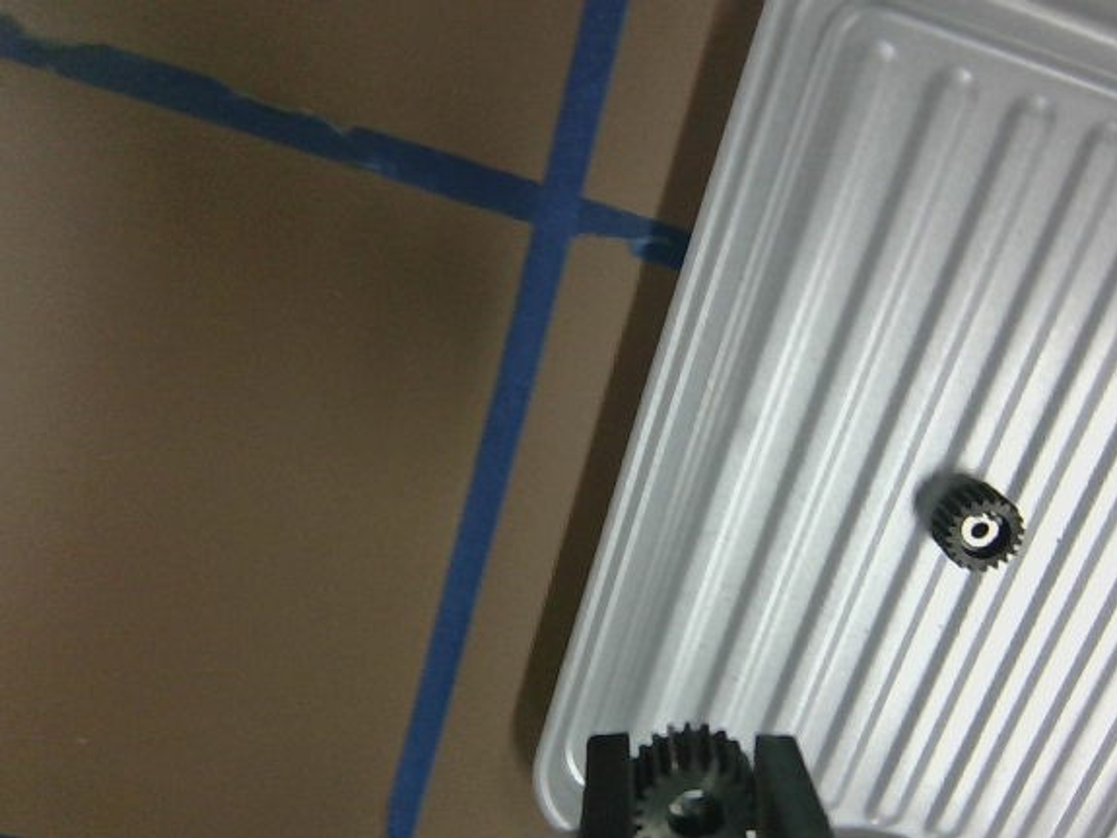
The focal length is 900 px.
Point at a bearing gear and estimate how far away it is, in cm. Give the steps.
Pixel: (692, 776)
Edges: (637, 794), (753, 791)
Span in the image = √((753 - 637)² + (794 - 791)²) = 116 px
Actual span ≈ 1.9 cm
Distance = focal length × actual span / span in the image = 900 × 1.9 / 116 = 14.7 cm
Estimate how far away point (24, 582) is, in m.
0.257
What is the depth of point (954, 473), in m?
0.244
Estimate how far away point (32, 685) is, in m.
0.268
